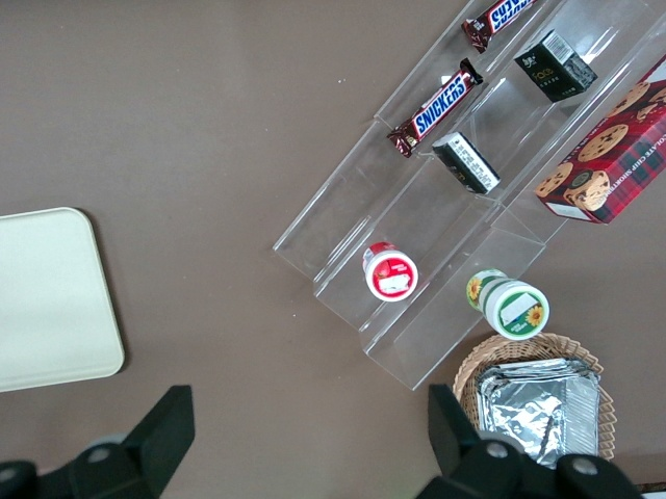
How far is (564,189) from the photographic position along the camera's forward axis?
1.292 feet

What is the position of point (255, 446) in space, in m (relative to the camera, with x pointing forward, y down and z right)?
(0.649, 0.314, -0.131)

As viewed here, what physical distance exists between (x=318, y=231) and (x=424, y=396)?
0.325 meters

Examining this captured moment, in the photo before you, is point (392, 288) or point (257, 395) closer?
point (392, 288)

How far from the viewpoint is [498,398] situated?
58.9cm

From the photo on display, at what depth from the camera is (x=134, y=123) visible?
55.9 cm

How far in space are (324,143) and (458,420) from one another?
500mm

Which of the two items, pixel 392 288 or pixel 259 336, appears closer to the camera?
pixel 392 288

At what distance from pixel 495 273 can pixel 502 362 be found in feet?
0.772

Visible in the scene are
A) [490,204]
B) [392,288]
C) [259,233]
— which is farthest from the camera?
[259,233]

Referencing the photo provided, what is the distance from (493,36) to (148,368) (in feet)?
2.171

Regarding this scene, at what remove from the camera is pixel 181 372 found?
632mm

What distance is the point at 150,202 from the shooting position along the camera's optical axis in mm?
579

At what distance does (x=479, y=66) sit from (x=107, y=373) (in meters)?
0.676

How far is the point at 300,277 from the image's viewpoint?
1.991 feet

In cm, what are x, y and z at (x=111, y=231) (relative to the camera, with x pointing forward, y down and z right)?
(58.4, -2.1, -32.0)

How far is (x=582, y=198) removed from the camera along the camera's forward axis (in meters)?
0.365

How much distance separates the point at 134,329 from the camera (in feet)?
2.007

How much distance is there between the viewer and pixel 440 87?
0.542m

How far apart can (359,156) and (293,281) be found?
0.666 feet

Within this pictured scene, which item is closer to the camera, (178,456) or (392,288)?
(178,456)

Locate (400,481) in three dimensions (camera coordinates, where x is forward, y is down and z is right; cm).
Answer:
(67.2, 38.2, 9.8)

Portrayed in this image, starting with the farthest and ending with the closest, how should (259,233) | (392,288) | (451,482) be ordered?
(259,233) > (392,288) > (451,482)
